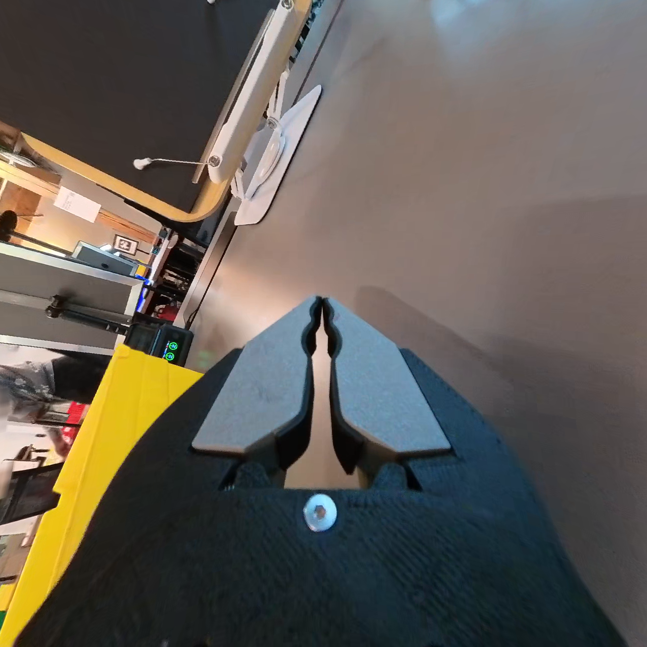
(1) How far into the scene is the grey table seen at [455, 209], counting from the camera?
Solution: The depth of the grey table seen at [455, 209] is 15 centimetres.
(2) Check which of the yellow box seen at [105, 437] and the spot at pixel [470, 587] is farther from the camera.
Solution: Between the yellow box seen at [105, 437] and the spot at pixel [470, 587], the one lying at greater depth is the yellow box seen at [105, 437].
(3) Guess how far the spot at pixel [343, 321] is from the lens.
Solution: Looking through the camera, the spot at pixel [343, 321] is about 11 centimetres away.
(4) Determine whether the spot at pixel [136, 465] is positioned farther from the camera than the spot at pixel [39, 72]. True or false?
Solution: false
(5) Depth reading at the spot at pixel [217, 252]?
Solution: The range from the camera to the spot at pixel [217, 252] is 57 centimetres.
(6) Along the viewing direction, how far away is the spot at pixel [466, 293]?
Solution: The distance between the lens and the spot at pixel [466, 293] is 13 centimetres.
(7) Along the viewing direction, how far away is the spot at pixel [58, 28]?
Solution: Seen from the camera, the spot at pixel [58, 28] lies at a depth of 30 centimetres.
